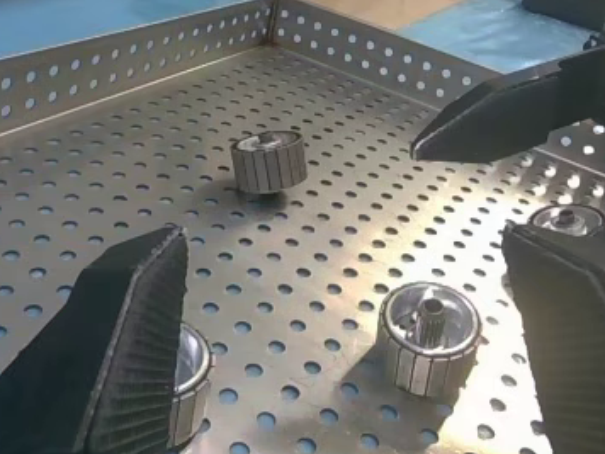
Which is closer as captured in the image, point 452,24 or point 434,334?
point 434,334

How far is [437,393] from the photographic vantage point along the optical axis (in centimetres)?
23.5

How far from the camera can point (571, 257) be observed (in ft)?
0.29

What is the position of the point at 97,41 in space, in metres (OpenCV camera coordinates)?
(-0.115, -0.105, 0.366)

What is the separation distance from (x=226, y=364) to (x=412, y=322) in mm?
67

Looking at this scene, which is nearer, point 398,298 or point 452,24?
point 398,298

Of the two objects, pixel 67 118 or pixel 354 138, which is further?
pixel 354 138

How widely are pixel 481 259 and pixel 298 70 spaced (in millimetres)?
224

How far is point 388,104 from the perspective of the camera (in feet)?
1.50

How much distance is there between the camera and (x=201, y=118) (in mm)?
383

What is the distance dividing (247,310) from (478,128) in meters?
0.11

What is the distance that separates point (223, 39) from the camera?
0.46 meters

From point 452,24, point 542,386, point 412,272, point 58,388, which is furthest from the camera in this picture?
point 452,24

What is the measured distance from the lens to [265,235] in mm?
297

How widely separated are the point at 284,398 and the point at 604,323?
0.513 feet

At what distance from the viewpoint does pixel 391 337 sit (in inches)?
9.08

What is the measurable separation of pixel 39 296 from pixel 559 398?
194mm

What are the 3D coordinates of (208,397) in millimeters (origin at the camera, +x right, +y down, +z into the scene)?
(-30, 54, 214)

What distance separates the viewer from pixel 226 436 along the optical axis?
203 mm

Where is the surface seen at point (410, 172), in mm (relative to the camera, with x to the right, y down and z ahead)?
(60, -31, 376)

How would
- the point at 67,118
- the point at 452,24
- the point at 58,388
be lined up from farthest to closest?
the point at 452,24 → the point at 67,118 → the point at 58,388

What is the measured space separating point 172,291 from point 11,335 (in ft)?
0.48

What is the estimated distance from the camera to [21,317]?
226mm
